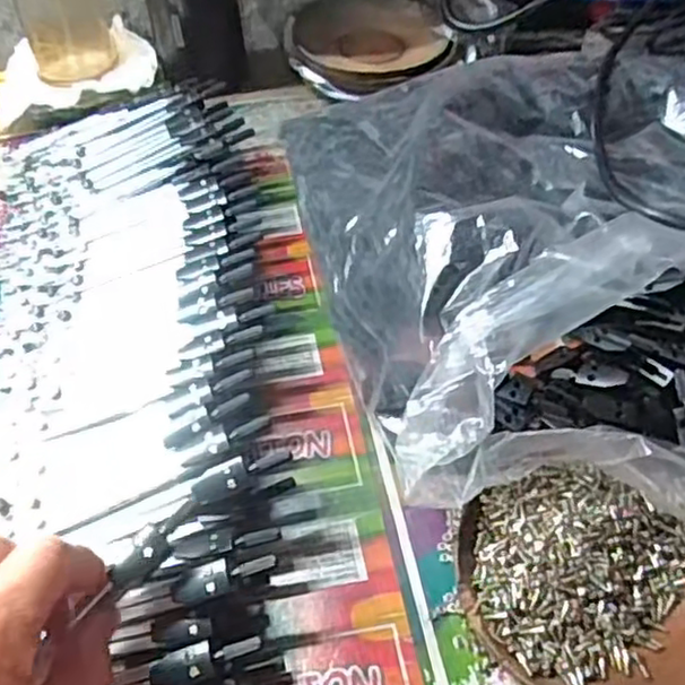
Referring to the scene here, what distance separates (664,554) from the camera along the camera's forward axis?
0.977ft

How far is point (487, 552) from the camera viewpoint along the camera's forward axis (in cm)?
29.9

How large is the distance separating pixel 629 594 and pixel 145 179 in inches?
13.35

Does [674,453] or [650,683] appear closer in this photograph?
[650,683]

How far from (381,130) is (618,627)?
0.938 ft

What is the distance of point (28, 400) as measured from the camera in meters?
0.360

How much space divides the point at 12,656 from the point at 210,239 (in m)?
0.237

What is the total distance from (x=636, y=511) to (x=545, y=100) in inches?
9.87

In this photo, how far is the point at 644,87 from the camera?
1.447ft

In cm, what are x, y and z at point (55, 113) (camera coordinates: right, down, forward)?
(-20.5, -16.3, 54.1)

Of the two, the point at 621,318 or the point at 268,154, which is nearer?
the point at 621,318

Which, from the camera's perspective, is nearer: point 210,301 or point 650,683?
point 650,683

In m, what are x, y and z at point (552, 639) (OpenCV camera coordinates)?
(0.077, 0.109, 0.274)

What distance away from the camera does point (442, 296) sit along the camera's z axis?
0.316m

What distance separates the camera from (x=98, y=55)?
1.834ft

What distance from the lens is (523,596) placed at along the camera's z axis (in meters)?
0.282

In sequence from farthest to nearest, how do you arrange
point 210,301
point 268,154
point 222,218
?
point 268,154 → point 222,218 → point 210,301

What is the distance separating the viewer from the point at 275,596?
0.304 metres

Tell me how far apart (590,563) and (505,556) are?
0.104ft

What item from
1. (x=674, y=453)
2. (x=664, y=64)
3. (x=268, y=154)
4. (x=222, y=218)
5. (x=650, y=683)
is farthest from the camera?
(x=268, y=154)

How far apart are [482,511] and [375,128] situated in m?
0.232

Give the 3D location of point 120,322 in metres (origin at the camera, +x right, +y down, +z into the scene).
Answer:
(-0.109, -0.010, 0.369)

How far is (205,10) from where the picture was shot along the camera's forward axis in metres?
0.541
